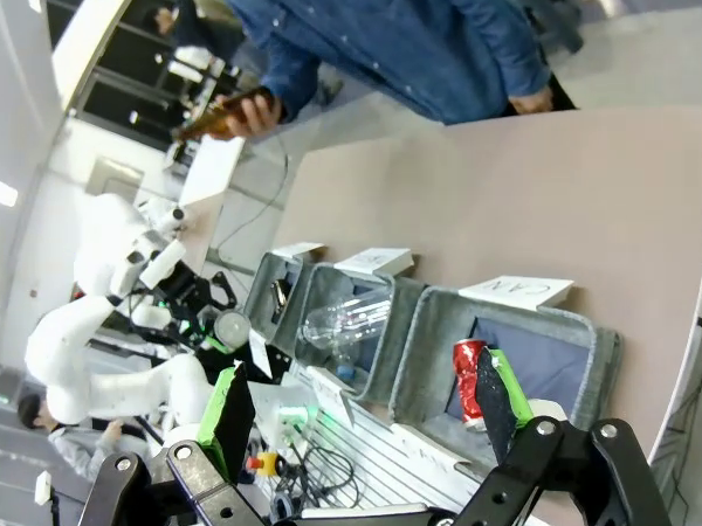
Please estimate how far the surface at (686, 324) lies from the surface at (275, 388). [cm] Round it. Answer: Roughly 102 cm
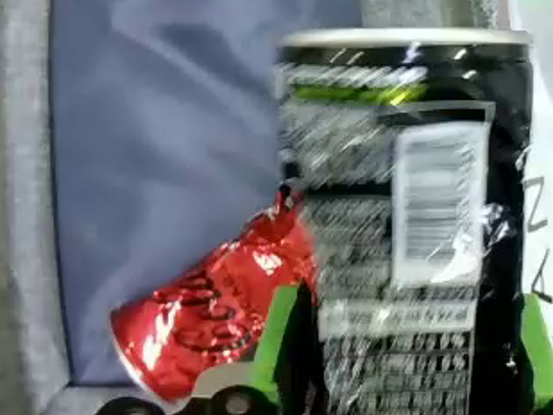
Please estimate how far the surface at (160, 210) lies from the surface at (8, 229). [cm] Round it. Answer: Roughly 7 cm
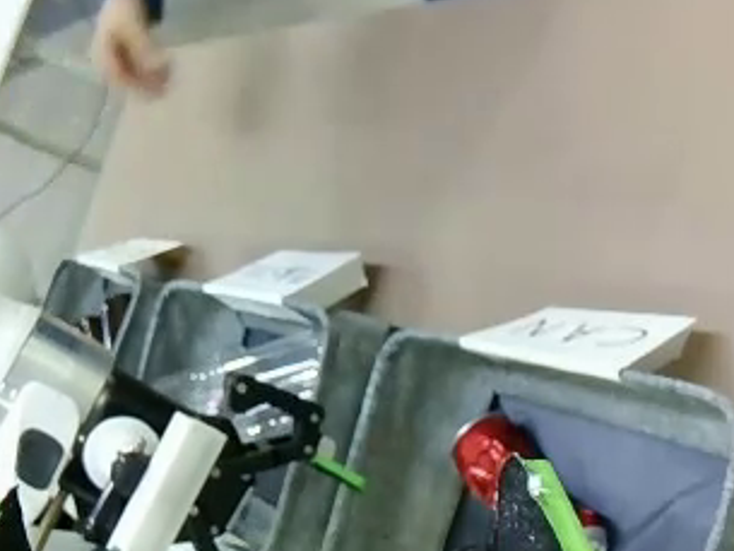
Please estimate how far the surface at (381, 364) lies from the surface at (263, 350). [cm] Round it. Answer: Roughly 26 cm
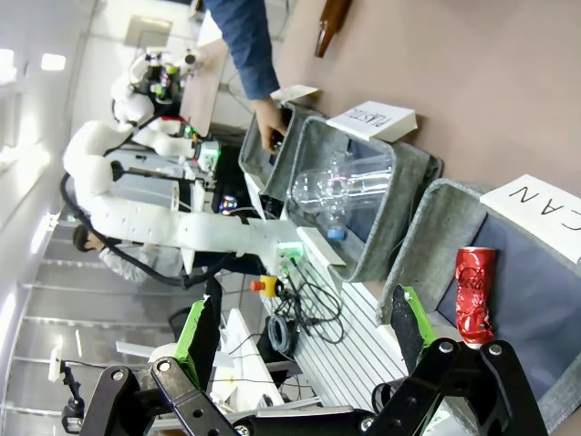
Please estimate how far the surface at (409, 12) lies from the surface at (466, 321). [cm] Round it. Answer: Roughly 55 cm
